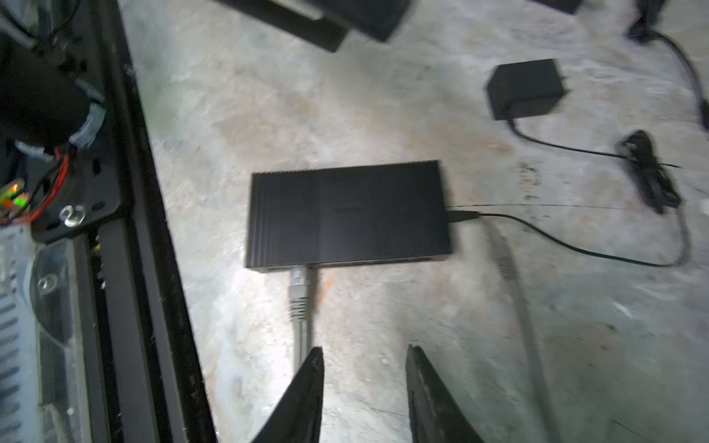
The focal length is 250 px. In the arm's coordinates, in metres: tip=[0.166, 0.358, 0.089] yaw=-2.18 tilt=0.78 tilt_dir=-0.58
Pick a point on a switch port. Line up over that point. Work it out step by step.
Switch port: pixel (307, 265)
Where the gripper would land: (365, 333)
Gap right in the image ≈ -0.040 m
Gap up in the image ≈ 0.043 m
Image right, in the arm's axes = (cos(yaw), sin(yaw)) = (cos(-2.18), sin(-2.18)) = (-0.572, -0.820)
Image up, in the arm's axes = (-sin(yaw), cos(yaw)) = (0.820, -0.572)
Move = gap right · image right + gap up · image up = -0.040 · (-0.572, -0.820) + 0.043 · (0.820, -0.572) = (0.058, 0.008) m
Goal = tip + move = (0.166, 0.358) + (0.058, 0.008) = (0.224, 0.366) m
Length of the move = √(0.058² + 0.008²) = 0.059 m
Lined up before moving (within 0.02 m)? 0.059 ≥ 0.02, so no
